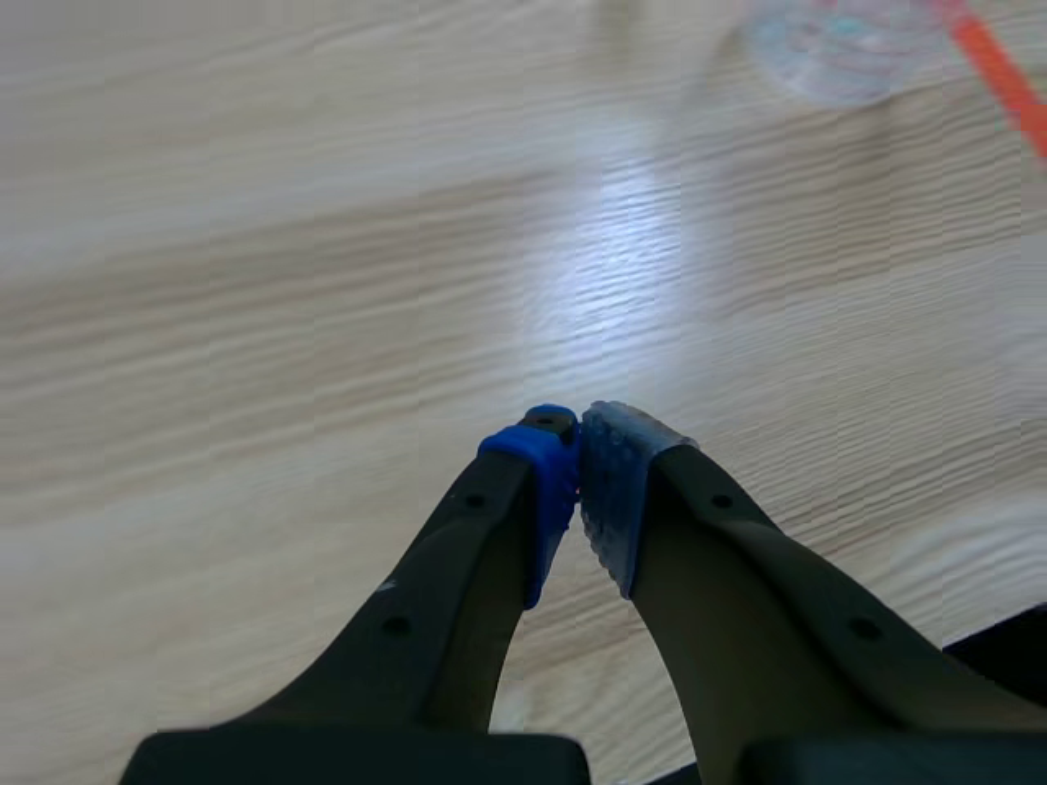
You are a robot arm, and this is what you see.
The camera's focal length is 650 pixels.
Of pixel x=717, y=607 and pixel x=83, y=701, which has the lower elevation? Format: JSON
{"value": "pixel x=83, y=701"}

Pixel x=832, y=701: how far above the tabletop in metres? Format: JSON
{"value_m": 0.128}

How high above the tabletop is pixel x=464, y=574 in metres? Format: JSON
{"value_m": 0.115}

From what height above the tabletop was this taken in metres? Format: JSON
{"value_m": 0.197}

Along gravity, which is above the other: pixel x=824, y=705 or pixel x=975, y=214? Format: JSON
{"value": "pixel x=824, y=705"}

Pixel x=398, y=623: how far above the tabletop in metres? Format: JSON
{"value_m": 0.119}

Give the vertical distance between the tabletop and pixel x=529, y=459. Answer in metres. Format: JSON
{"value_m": 0.091}

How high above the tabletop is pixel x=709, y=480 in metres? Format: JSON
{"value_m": 0.102}

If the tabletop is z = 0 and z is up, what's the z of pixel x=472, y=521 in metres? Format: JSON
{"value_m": 0.105}

